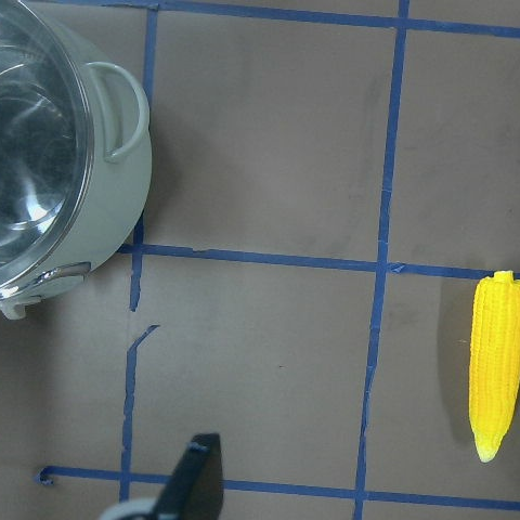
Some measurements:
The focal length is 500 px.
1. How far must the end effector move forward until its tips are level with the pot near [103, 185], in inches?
Around 8.7 in forward.
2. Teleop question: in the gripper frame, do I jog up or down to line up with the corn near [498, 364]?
You'd move down.
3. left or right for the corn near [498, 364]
right
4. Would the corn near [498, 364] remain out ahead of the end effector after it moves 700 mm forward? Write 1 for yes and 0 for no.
0
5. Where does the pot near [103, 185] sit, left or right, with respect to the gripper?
Should be left.
